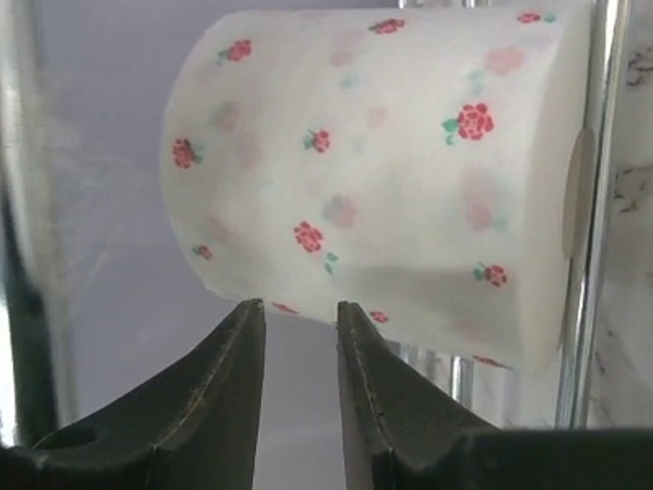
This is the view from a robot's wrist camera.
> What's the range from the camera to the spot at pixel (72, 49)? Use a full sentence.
From where the picture was taken, the spot at pixel (72, 49) is about 30.8cm away.
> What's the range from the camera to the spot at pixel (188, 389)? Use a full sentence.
From where the picture was taken, the spot at pixel (188, 389) is about 9.2cm away.
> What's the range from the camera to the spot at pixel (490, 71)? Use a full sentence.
From where the picture was taken, the spot at pixel (490, 71) is about 15.4cm away.
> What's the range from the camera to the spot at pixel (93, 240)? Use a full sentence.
From where the picture was taken, the spot at pixel (93, 240) is about 32.7cm away.
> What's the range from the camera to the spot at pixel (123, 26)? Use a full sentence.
From where the picture was taken, the spot at pixel (123, 26) is about 31.6cm away.
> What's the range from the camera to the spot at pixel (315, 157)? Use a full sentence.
From where the picture was taken, the spot at pixel (315, 157) is about 17.4cm away.
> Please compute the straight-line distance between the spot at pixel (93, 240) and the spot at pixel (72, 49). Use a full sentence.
A string stretched from the spot at pixel (93, 240) to the spot at pixel (72, 49) would measure 9.5cm.
